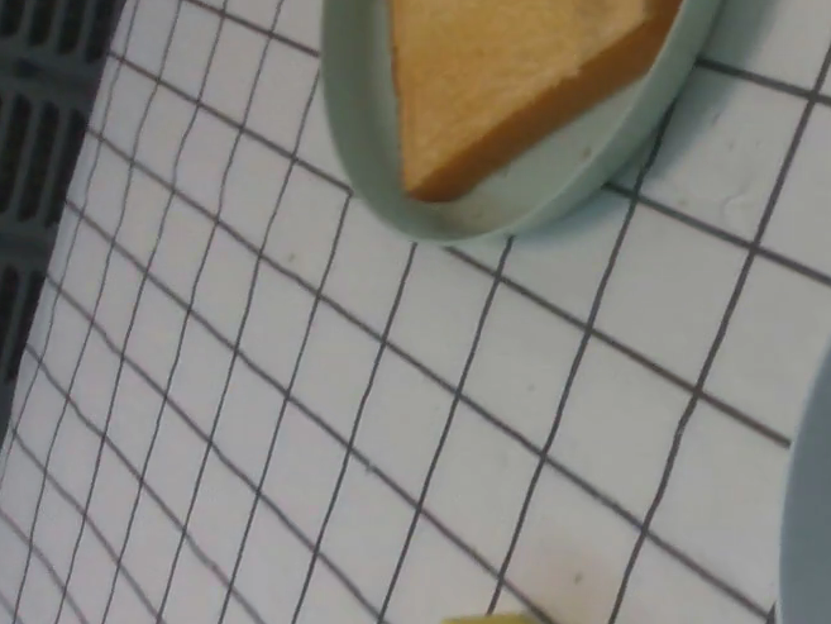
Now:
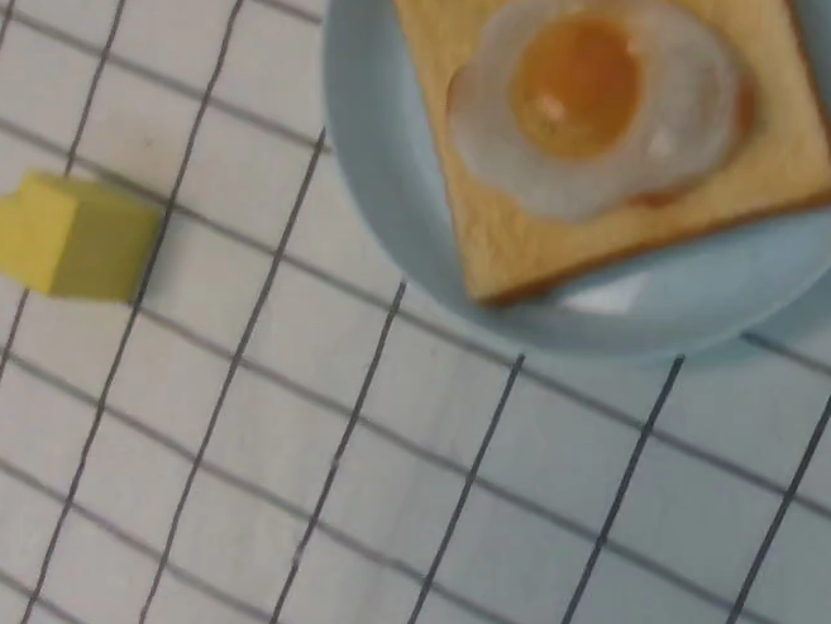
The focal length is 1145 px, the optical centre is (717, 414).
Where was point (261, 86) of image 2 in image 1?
[706, 523]
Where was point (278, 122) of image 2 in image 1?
[722, 576]
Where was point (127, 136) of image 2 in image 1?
[557, 565]
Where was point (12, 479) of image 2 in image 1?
out of view
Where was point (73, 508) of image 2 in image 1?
out of view
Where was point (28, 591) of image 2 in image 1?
out of view
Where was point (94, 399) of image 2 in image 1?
out of view
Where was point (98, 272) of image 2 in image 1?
out of view
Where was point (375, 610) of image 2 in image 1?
out of view
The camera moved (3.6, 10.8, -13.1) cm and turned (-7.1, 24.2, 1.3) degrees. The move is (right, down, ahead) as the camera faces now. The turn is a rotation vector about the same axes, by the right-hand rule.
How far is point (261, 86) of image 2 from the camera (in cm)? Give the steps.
In image 1: (706, 523)
Lens distortion: small
Without the rotation = (706, 523) rotated by (7.1, -24.2, -1.3) degrees = (191, 389)
Parallax in y = 389 − 86 = 303 px
Pixels from centre = 389 − 414 = -25 px
Depth = (focal length × move down − pixels from centre × move ahead) / parallax = (1145 × 10.8 − (-25) × (-13.1)) / 303 = (12366 − 327.5) / 303 = 12038.5 / 303 = 39.7 cm
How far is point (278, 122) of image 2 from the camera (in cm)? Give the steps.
In image 1: (722, 576)
Lens distortion: small
Without the rotation = (722, 576) rotated by (7.1, -24.2, -1.3) degrees = (213, 445)
Parallax in y = 445 − 122 = 323 px
Pixels from centre = 445 − 414 = 31 px
Depth = (focal length × move down − pixels from centre × move ahead) / parallax = (1145 × 10.8 − 31 × (-13.1)) / 323 = (12366 − (-406.1)) / 323 = 12772.1 / 323 = 39.5 cm
